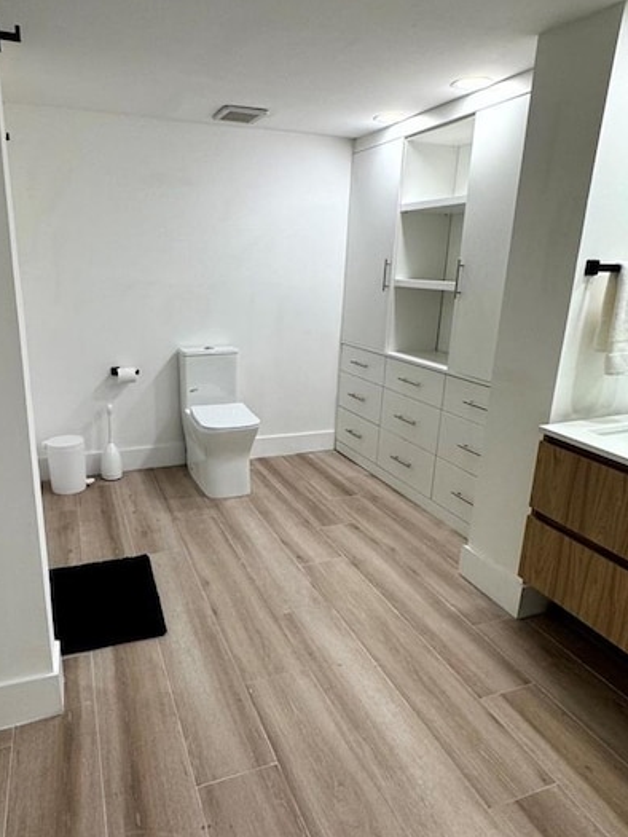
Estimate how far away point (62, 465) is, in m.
3.21
